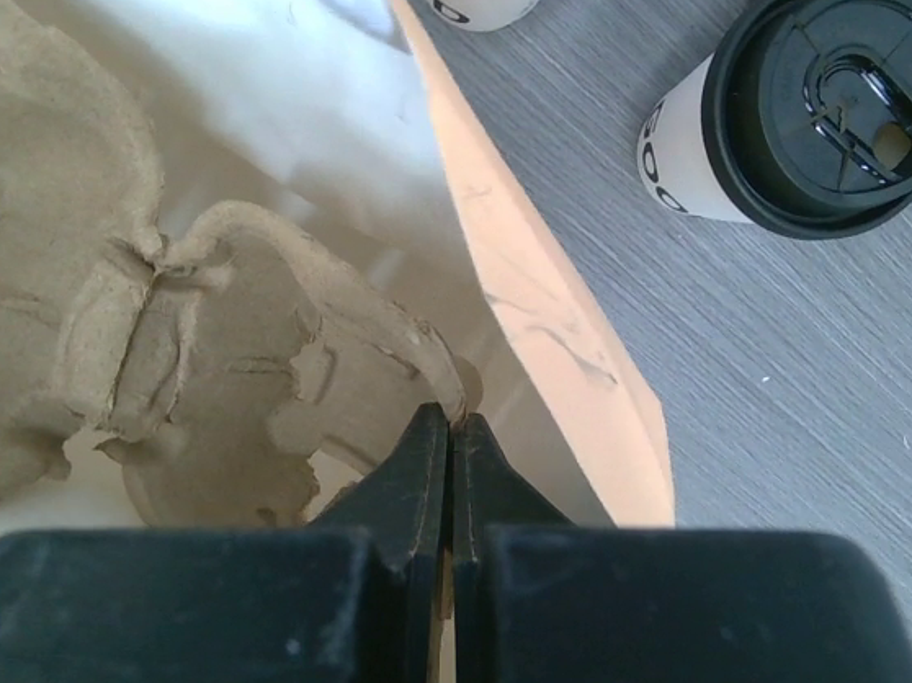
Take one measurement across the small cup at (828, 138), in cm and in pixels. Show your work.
Real size ≈ 8.7 cm
Edge pixels: (726, 38), (901, 209)
Apparent size = sqrt((901 - 726)^2 + (209 - 38)^2) = 245 px
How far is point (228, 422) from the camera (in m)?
0.173
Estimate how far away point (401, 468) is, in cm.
10.5
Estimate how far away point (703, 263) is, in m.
0.334
